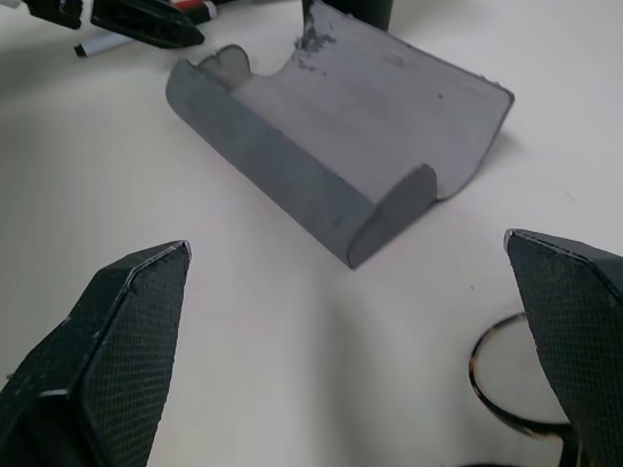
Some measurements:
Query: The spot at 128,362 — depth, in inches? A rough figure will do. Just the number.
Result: 3
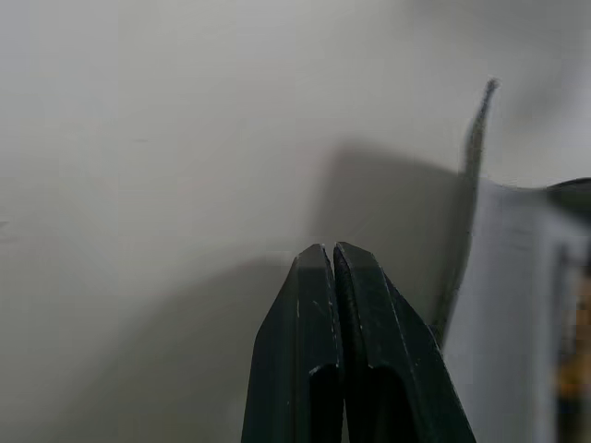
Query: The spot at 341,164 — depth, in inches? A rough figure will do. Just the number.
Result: 5
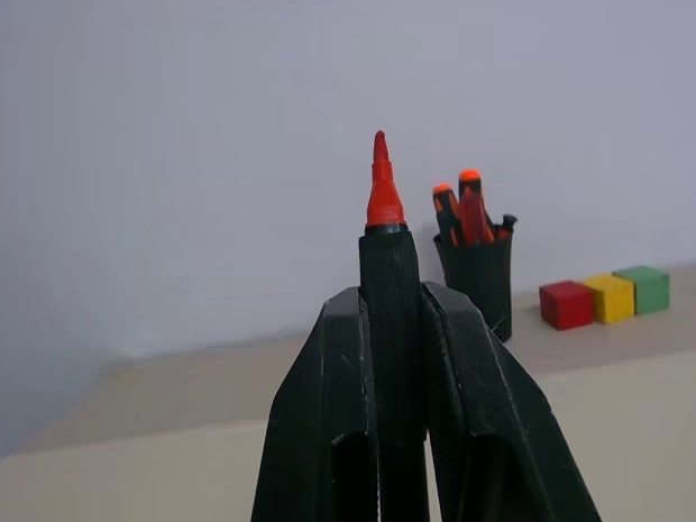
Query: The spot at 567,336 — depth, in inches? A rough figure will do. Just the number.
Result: 19
